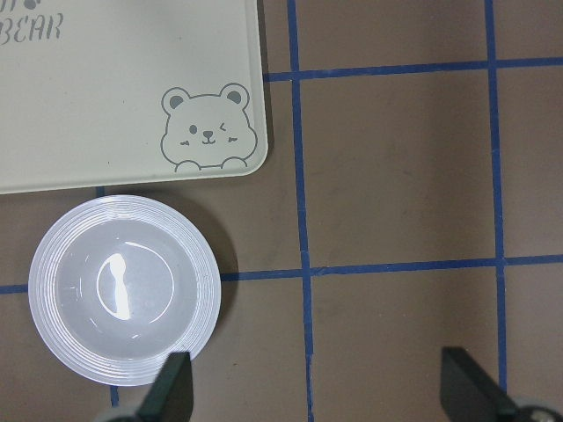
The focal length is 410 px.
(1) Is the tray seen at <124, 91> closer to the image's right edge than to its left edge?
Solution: no
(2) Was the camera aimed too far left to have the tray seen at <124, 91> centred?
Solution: no
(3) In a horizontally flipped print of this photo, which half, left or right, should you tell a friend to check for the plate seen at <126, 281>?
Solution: right
